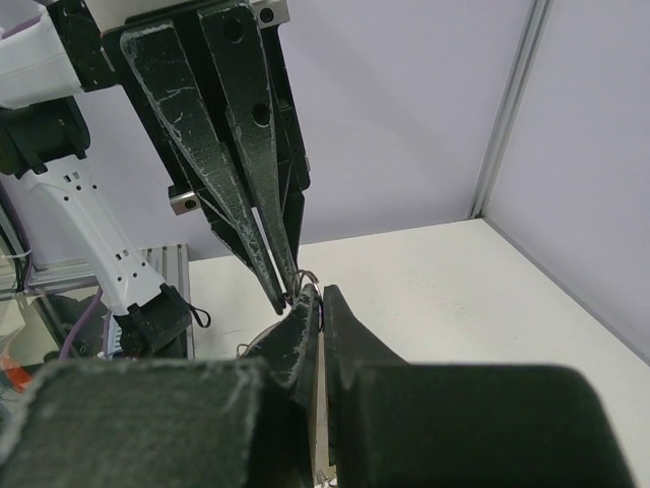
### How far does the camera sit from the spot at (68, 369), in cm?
Approx. 3.4 cm.

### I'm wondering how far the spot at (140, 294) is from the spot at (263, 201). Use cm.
Approx. 39.6 cm.

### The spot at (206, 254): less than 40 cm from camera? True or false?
False.

